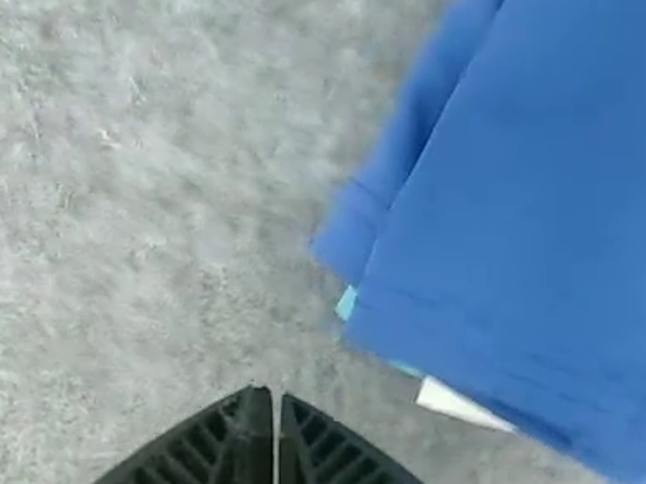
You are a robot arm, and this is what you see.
Can you tell how far the spot at pixel (x=104, y=443) is from the camera?
Answer: About 0.262 metres.
At what distance from the camera does the spot at pixel (x=5, y=360) appear?
Answer: About 0.256 metres.
distance camera the spot at pixel (x=225, y=349)
Answer: About 0.261 metres.
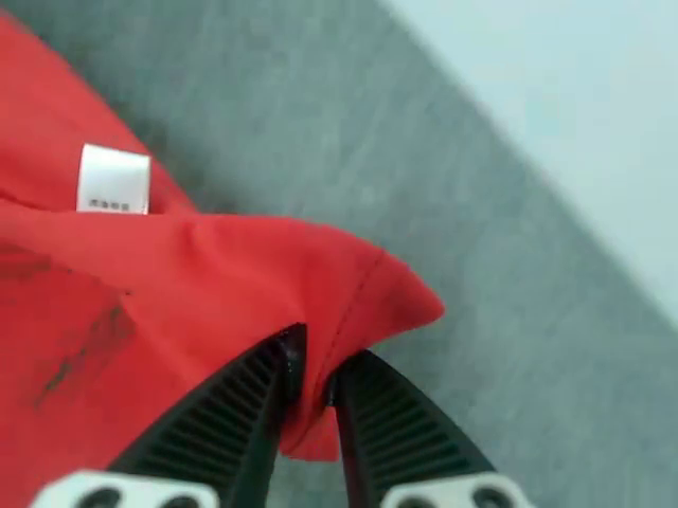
Can you tell how far the spot at pixel (x=556, y=133) is from the camera?
Answer: About 0.319 metres.
At what distance from the camera does the spot at pixel (x=234, y=397) appear?
Answer: About 0.097 metres.
distance camera the spot at pixel (x=364, y=419)
Answer: About 0.095 metres.
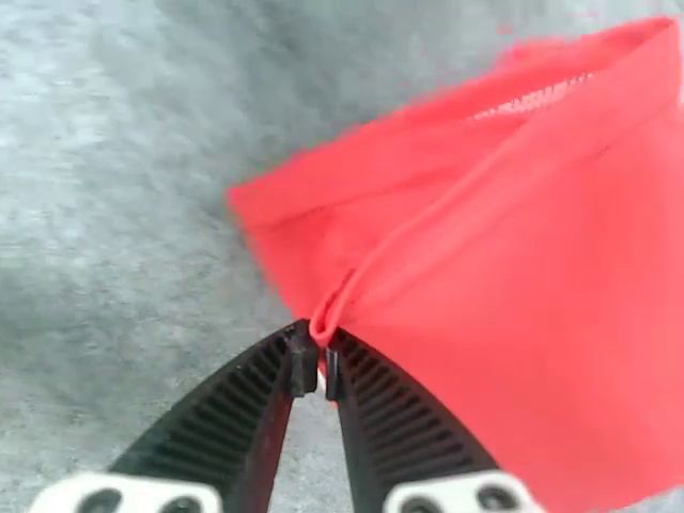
Can you tell how far the spot at pixel (x=119, y=130) is from the camera?
Answer: About 0.165 metres.
At what distance from the camera does the spot at pixel (x=145, y=25) appear?
Answer: About 0.156 metres.
distance camera the spot at pixel (x=106, y=394)
Answer: About 0.198 metres.
